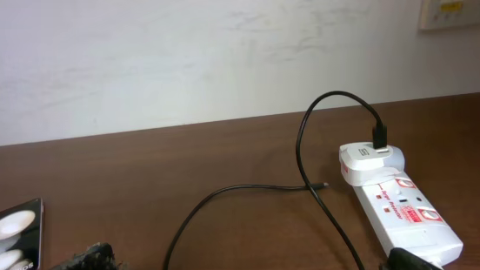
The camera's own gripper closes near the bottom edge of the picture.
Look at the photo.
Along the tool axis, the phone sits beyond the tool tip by 208 millimeters.
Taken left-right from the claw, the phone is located 312 millimeters left.
